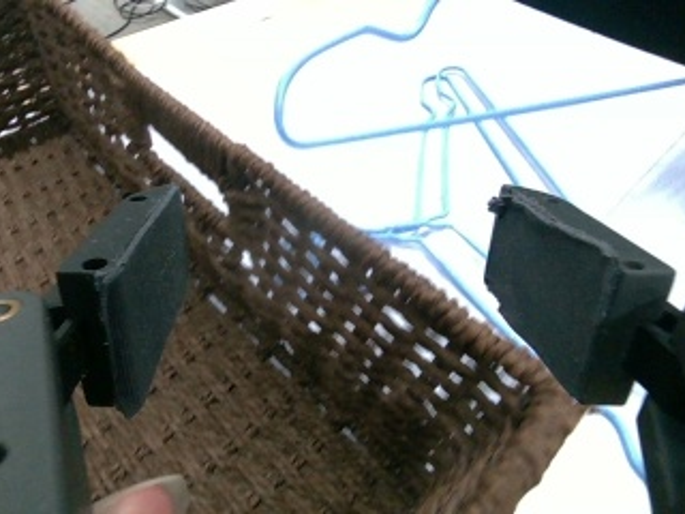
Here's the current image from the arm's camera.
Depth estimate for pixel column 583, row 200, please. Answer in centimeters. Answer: Pixel column 583, row 200 sits about 36.3 centimeters away.
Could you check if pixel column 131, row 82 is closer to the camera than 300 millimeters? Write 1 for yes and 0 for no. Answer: 1
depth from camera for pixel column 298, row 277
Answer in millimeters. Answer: It's about 193 millimeters away.
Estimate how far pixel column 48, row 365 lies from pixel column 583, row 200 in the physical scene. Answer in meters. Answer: My estimate is 0.380 meters.
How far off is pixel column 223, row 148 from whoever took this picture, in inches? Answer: Roughly 7.5 inches.
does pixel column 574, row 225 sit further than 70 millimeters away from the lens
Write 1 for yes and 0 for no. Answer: 1
